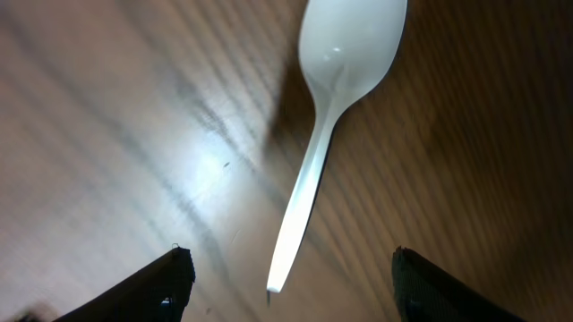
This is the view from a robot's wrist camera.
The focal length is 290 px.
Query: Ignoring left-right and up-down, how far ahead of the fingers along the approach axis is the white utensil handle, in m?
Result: 0.047 m
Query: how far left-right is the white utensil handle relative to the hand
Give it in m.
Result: right 0.006 m
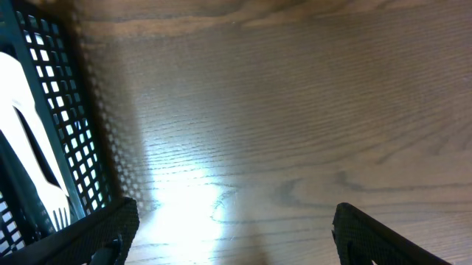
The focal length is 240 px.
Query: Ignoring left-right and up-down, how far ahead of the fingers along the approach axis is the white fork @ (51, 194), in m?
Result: 0.132 m
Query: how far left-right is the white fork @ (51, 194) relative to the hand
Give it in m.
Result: left 0.198 m
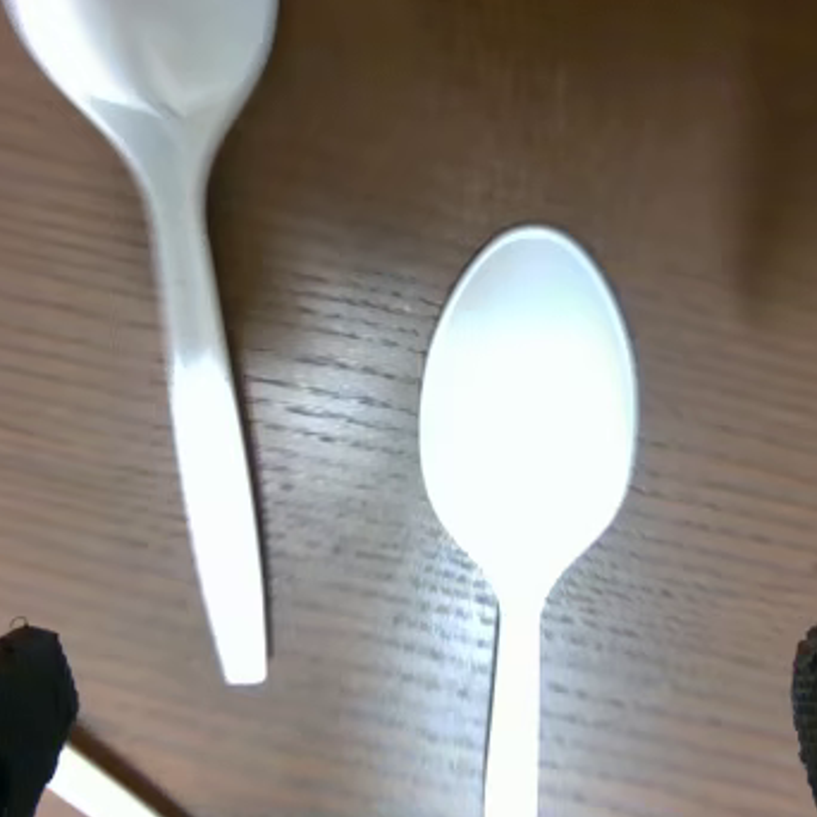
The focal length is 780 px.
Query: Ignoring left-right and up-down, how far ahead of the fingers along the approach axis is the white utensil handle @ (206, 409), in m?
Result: 0.053 m
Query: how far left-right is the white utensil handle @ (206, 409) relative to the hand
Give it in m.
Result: left 0.038 m
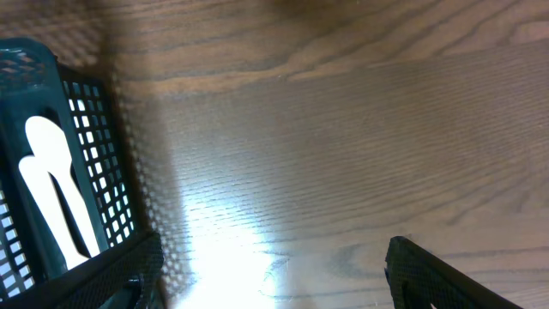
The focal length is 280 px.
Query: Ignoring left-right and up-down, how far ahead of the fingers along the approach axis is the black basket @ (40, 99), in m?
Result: 0.173 m
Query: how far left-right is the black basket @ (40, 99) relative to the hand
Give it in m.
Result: left 0.210 m
